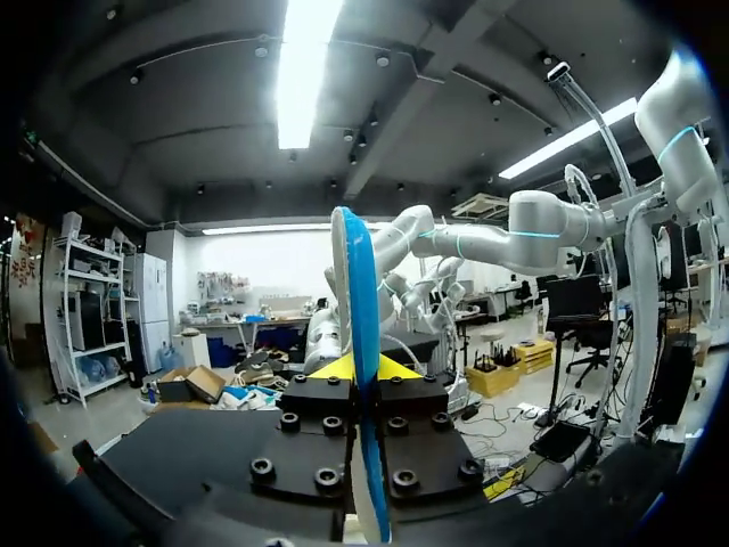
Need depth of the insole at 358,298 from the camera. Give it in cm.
8.5 cm
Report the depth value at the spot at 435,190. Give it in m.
5.323 m
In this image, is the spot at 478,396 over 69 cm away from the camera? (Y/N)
Y
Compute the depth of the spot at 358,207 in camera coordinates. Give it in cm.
479.8 cm
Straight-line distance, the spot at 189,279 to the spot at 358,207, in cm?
383.3 cm
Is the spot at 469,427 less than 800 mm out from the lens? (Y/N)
N
